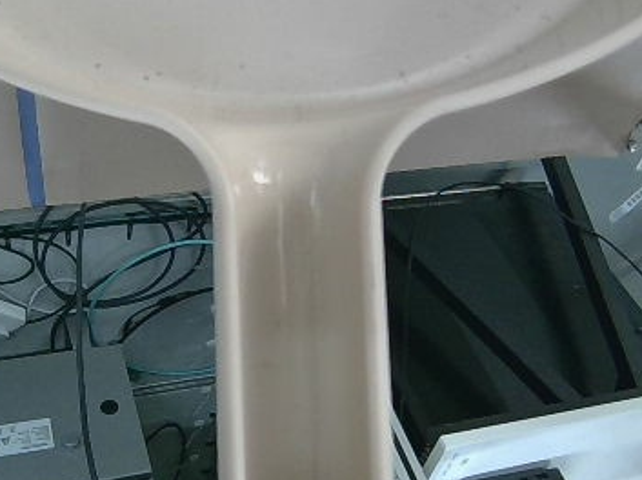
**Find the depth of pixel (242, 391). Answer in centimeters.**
15.4 cm

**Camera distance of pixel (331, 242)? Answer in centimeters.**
16.3 cm

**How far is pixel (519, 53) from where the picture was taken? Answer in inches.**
8.1 in

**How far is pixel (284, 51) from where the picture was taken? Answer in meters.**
0.224 m

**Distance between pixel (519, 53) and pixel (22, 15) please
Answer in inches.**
4.7 in

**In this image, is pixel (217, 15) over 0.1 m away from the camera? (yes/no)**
Yes

